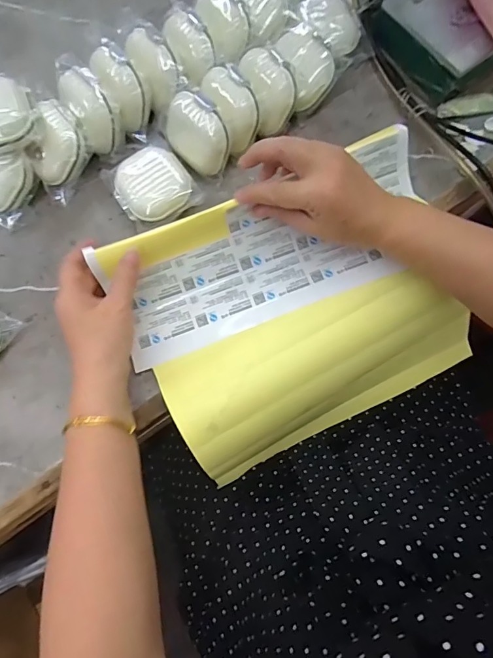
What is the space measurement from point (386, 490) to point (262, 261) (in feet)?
0.776

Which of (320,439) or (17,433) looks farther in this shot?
(320,439)

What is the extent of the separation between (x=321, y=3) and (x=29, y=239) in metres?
0.415

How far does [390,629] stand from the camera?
0.192 m

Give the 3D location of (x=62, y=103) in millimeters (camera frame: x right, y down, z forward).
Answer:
(-188, -230, 428)

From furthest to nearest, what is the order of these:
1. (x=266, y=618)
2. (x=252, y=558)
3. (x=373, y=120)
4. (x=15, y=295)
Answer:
(x=373, y=120) → (x=15, y=295) → (x=252, y=558) → (x=266, y=618)

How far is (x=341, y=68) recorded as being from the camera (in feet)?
1.446

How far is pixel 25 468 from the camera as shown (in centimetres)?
39.7

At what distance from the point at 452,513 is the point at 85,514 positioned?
10.50 inches

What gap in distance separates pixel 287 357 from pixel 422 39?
0.372m

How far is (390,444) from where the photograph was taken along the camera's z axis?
0.419 meters

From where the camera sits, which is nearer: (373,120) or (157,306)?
(157,306)

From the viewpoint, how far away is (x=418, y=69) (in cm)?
47.7

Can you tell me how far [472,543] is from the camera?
0.291 m

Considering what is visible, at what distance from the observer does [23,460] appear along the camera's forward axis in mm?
399

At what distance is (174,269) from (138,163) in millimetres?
115

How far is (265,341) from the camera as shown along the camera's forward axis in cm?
38.9

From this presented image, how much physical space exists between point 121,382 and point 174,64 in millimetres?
320

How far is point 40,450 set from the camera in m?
0.401

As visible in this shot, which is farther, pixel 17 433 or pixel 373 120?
pixel 373 120

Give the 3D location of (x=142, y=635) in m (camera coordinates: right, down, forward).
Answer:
(-0.068, 0.201, 0.275)

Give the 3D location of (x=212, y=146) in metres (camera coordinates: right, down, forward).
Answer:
(-0.034, -0.180, 0.414)

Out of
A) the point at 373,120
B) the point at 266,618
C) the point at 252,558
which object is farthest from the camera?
the point at 373,120
